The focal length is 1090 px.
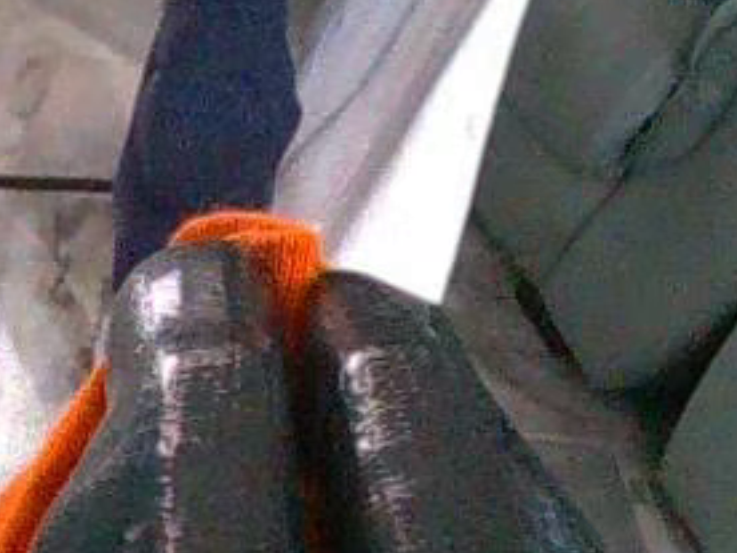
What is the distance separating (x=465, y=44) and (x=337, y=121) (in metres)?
0.127

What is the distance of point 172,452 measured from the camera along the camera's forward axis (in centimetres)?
6.5

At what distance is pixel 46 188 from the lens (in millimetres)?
1182

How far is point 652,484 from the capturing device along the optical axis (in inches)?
49.75

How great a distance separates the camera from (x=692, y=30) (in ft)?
3.676

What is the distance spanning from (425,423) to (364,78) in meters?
0.729

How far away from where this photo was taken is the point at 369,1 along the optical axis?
0.774 m

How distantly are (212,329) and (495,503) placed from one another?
0.89 inches

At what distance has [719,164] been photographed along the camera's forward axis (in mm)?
1124

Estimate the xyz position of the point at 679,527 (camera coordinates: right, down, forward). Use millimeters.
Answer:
(326, 268, 1233)

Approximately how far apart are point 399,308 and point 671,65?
111.1 centimetres

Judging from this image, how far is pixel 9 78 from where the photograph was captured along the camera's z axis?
4.334 feet

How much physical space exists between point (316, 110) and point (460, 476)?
764mm

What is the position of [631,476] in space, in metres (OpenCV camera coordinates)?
(0.284, 0.220, 1.263)

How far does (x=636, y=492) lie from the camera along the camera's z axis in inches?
49.17

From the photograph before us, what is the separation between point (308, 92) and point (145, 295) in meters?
0.755

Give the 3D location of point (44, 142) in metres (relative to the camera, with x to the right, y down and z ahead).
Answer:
(-0.391, -0.160, 1.268)

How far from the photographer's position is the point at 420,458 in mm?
66
